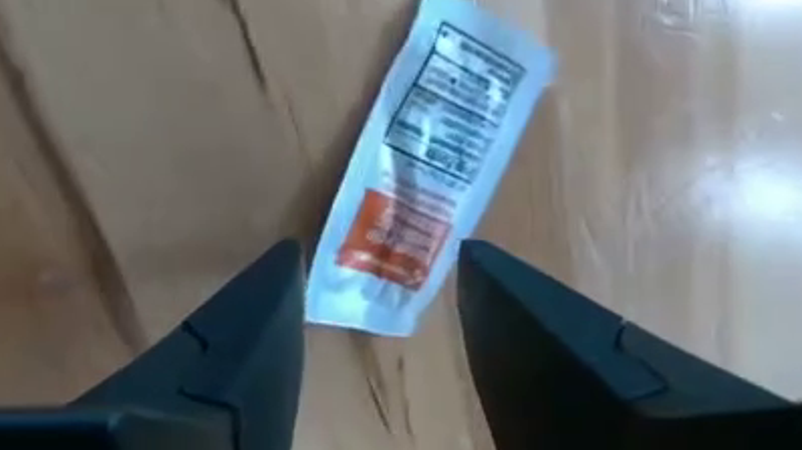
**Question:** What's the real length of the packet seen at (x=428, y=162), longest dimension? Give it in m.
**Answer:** I'd guess 0.065 m.

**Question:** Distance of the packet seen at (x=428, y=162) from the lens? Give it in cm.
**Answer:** It's about 12.2 cm away.

